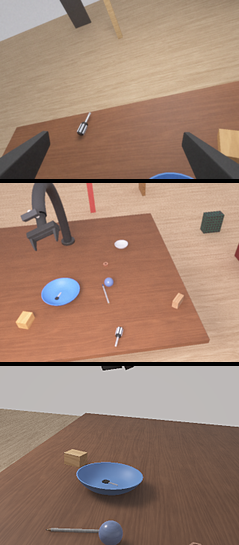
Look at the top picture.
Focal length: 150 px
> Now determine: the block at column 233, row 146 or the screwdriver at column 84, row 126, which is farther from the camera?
the screwdriver
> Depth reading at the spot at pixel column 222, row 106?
roughly 45.0 cm
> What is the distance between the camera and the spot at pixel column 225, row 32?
roughly 162.9 cm
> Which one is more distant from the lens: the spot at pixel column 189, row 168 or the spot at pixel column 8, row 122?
the spot at pixel column 8, row 122
